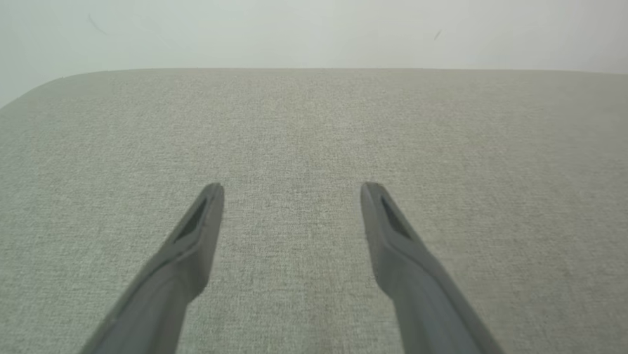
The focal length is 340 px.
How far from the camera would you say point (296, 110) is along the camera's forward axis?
329 mm

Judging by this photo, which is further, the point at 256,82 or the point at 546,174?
the point at 256,82

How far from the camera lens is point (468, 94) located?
383 mm

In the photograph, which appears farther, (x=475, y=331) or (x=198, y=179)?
(x=198, y=179)

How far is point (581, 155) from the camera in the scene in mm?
291

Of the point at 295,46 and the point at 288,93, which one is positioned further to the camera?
the point at 295,46

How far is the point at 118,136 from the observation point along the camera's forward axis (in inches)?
11.30

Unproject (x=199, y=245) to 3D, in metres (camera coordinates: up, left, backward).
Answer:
(-0.017, 0.028, -0.080)

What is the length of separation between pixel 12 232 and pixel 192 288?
0.677 ft

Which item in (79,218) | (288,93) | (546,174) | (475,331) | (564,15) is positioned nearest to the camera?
(475,331)

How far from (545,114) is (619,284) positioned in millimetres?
204

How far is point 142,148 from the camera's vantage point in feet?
0.890

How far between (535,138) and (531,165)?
0.045 metres

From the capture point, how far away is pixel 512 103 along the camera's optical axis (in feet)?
1.204

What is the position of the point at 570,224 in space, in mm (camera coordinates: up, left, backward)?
(-31, -168, -229)

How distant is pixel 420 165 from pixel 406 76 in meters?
0.207

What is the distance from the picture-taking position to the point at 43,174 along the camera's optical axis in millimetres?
246

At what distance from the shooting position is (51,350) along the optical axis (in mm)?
153

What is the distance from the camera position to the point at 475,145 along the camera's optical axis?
293mm

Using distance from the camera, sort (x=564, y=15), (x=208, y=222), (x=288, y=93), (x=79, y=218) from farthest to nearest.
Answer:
(x=564, y=15), (x=288, y=93), (x=79, y=218), (x=208, y=222)

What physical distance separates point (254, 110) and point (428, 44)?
17.34 inches

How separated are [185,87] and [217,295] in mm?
275

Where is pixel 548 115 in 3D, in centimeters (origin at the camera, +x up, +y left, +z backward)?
(6.1, -23.3, -34.7)
